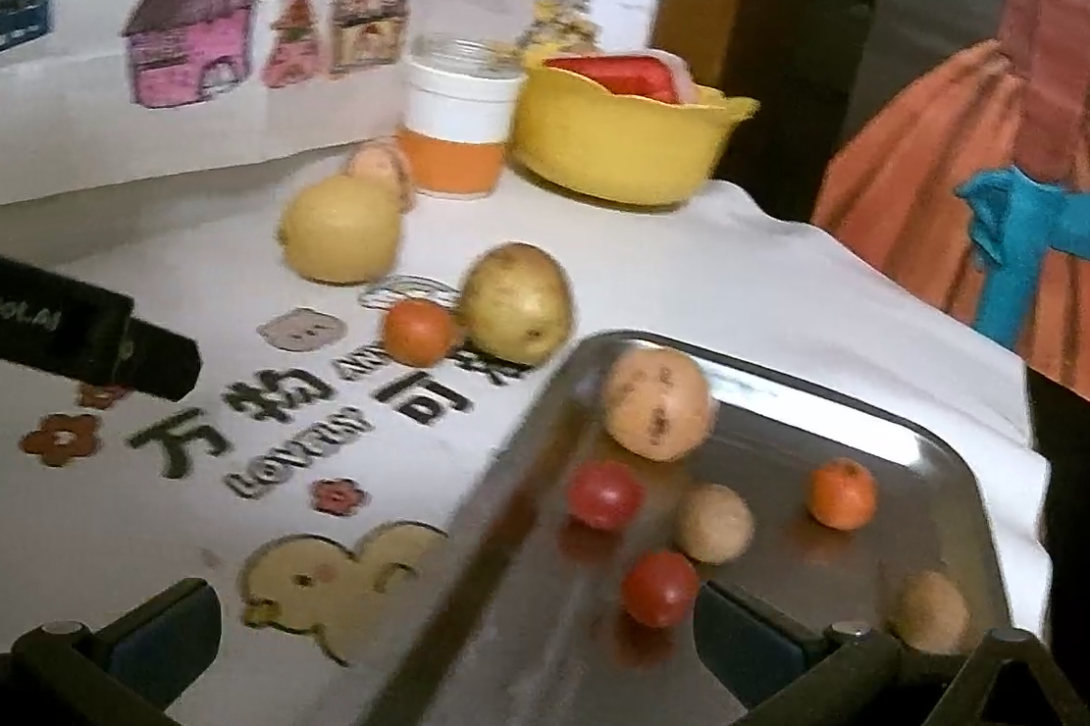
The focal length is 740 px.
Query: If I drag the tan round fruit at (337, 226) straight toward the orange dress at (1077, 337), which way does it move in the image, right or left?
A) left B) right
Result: B
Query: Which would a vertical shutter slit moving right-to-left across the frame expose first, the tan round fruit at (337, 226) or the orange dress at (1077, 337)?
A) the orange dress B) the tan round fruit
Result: A
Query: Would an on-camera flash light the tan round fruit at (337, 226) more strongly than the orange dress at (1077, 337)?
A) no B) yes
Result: B
